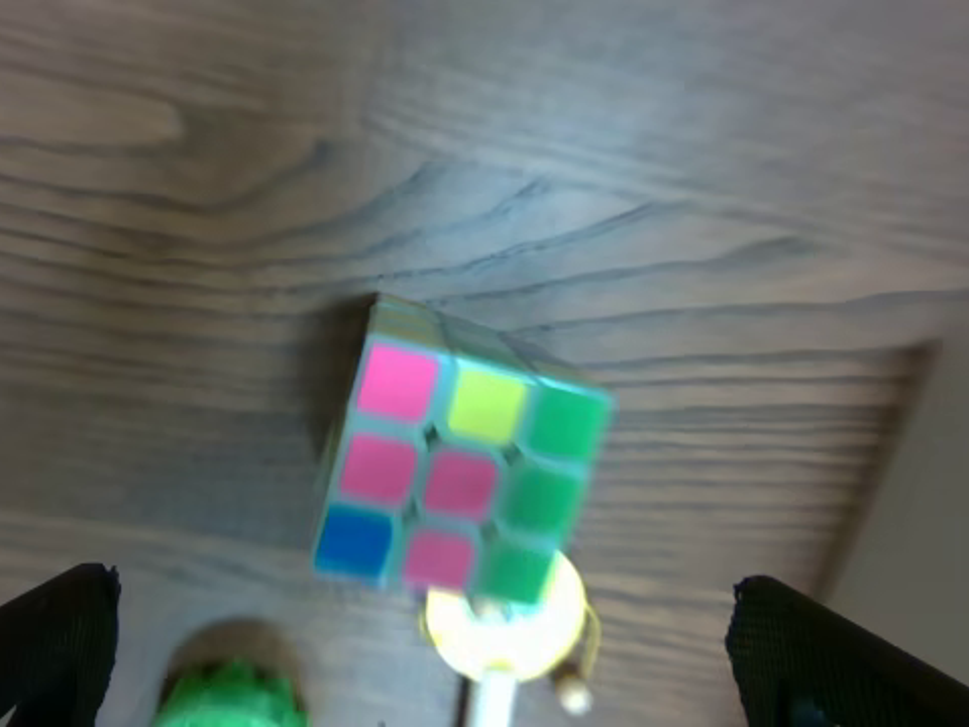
The pastel puzzle cube seen at (469,435) lies roughly 0.051 m from the fingertips.
The side-to-side move that centers the gripper on the green ribbed toy seen at (227,697) is 0.060 m left.
Only counting the approach direction, the green ribbed toy seen at (227,697) is forward of the fingertip plane by 0.061 m.
